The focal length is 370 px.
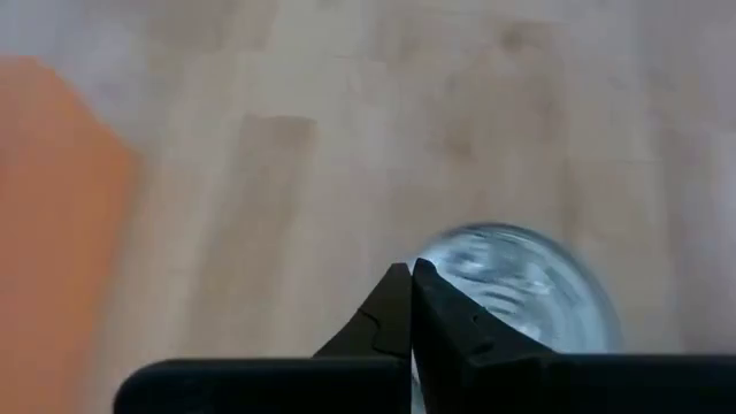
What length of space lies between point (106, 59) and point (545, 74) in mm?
299

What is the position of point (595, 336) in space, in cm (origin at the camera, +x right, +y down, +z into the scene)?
(9.9, 5.5, 16.2)

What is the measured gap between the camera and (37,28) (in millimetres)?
287

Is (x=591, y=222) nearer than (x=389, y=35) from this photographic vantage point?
Yes

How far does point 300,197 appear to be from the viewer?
0.21 m

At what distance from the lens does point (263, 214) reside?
0.21 metres

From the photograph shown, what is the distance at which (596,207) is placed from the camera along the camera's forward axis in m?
0.18

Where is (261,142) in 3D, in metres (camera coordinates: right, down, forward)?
(-0.066, -0.041, 0.224)

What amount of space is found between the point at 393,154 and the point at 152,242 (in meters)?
0.14

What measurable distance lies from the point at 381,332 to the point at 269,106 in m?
0.20

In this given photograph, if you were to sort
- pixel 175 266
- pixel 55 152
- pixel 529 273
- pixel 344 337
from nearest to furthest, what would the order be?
pixel 344 337
pixel 529 273
pixel 175 266
pixel 55 152

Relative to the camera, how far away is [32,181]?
231 mm

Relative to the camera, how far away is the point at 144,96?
0.817 ft

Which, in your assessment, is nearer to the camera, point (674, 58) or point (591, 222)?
point (591, 222)

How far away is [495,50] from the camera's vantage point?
226 mm

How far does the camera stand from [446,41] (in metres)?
0.23

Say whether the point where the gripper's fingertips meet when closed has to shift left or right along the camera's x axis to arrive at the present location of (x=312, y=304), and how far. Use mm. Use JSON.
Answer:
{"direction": "left", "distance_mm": 39}

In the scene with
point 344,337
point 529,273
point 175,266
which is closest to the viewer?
point 344,337

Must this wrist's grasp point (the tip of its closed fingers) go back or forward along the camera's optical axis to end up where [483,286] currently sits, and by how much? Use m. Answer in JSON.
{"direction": "forward", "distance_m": 0.066}

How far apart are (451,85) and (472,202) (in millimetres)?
76

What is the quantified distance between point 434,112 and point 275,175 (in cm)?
9.9

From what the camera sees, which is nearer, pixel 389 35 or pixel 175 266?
pixel 175 266

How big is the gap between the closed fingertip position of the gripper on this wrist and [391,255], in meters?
0.08

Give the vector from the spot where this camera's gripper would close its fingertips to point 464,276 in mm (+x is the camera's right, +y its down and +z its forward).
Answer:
(34, 13, 69)

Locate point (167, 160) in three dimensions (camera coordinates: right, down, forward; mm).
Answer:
(-125, -31, 227)

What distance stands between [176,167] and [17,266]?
0.10 meters

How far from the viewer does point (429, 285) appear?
0.09 meters
